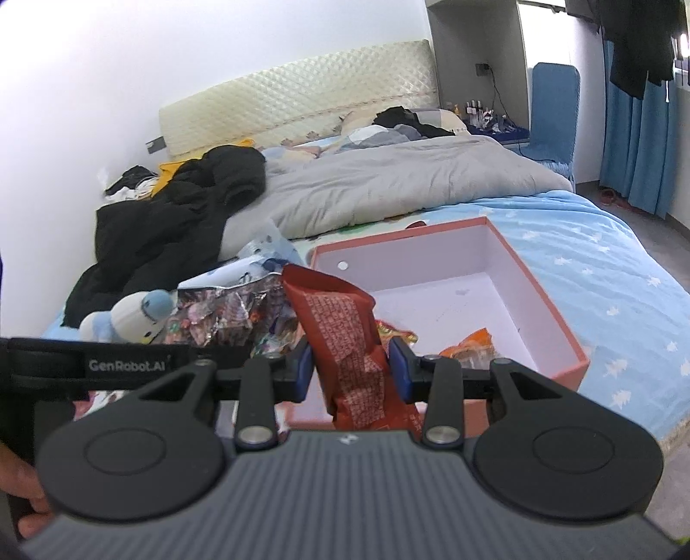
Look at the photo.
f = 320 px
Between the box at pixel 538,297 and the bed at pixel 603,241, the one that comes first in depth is the box.
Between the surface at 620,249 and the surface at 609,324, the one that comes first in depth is the surface at 609,324.
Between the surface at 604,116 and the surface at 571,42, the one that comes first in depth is the surface at 571,42.
